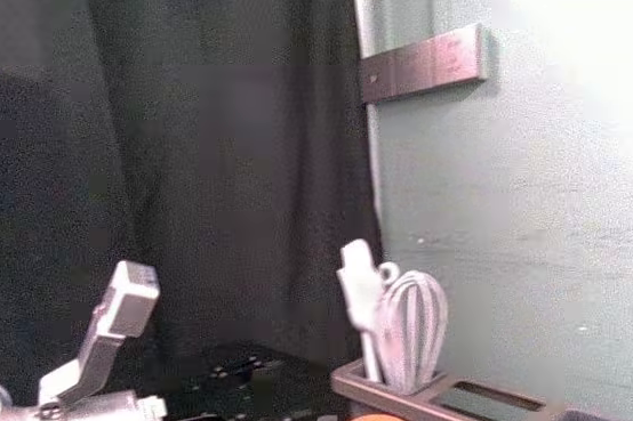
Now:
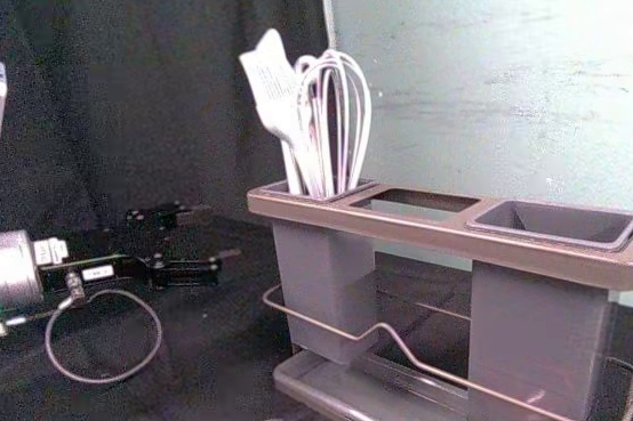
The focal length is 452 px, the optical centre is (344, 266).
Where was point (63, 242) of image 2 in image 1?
[161, 400]
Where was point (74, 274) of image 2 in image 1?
out of view
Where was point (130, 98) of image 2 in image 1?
[200, 241]
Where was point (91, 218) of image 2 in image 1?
[152, 347]
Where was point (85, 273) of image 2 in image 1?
out of view
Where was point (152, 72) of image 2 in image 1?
[221, 220]
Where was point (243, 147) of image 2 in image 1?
[293, 283]
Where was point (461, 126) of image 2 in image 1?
[496, 274]
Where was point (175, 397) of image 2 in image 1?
out of view
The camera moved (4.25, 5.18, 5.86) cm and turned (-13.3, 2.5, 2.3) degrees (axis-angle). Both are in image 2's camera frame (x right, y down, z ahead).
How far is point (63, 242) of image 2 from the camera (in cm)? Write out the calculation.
In image 1: (161, 400)
Lens distortion: small
Corrected for the turn = (161, 400) rotated by (13.3, -2.5, -2.3) degrees = (149, 300)
Shift in x = 149 − 63 = 86 px
Pixels from centre = 149 − 344 = -195 px
Depth = (focal length × move right − pixels from centre × move ahead) / shift = (452 × 4.25 − (-195) × 5.86) / 86 = (1921 − (-1142.7)) / 86 = 3063.7 / 86 = 35.6 cm
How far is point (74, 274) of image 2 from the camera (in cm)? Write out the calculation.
In image 1: out of view, so can't triangulate
Depth by eye ≈ 34.2 cm
